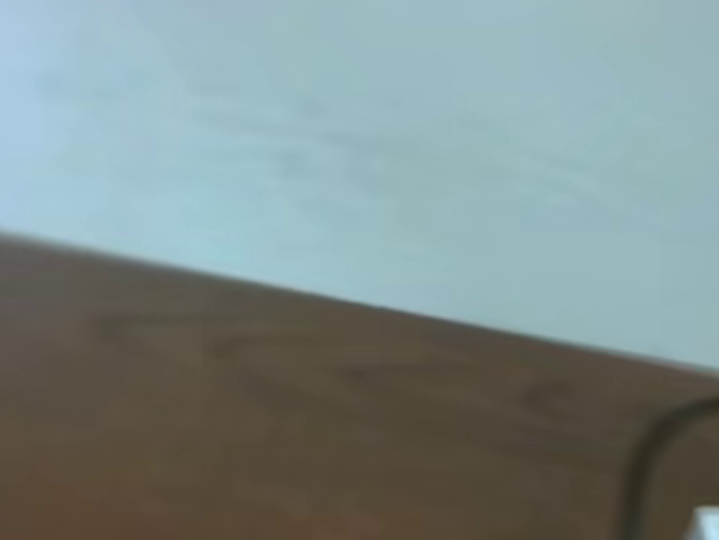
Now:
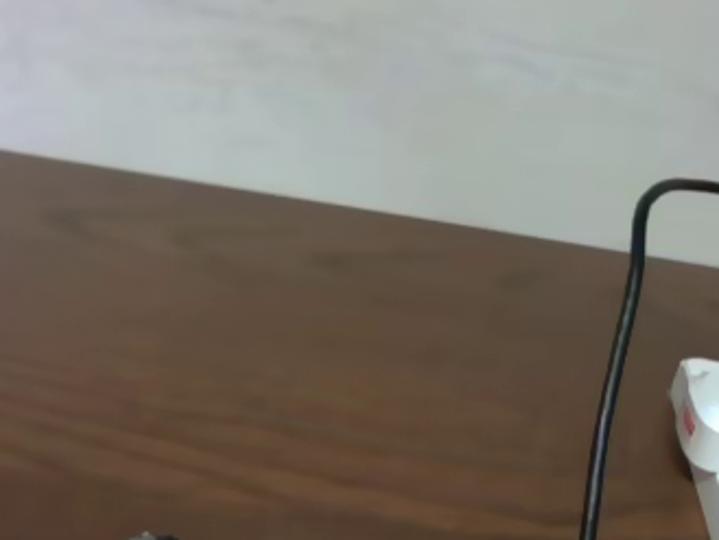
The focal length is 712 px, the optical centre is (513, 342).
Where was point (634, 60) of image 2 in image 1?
[669, 180]
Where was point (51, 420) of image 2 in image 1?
out of view
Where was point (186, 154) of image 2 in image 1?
[230, 252]
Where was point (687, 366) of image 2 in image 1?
[702, 522]
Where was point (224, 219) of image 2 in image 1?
[261, 322]
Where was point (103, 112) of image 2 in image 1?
[154, 213]
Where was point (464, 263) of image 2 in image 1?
[491, 377]
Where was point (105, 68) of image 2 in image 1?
[157, 174]
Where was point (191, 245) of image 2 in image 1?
[227, 354]
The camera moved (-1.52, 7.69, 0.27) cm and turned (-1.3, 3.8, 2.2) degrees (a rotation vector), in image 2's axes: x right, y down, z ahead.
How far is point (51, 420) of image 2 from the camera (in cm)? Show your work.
Match in image 1: out of view, so can't triangulate
Depth by eye ~ 34.3 cm
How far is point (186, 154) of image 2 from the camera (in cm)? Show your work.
Match in image 1: (230, 252)
Lens distortion: small
With the camera's turn undone = (230, 252) rotated by (1.3, -3.8, -2.2) degrees = (169, 245)
Parallax in y = 245 - 154 = 91 px
Pixels from centre = 245 - 342 = -97 px
Depth = (focal length * move down - pixels from centre * move ahead) / parallax = (712 * 7.69 - (-97) * 0.27) / 91 = (5475.28 - (-26.19)) / 91 = 5501.47 / 91 = 60.5 cm
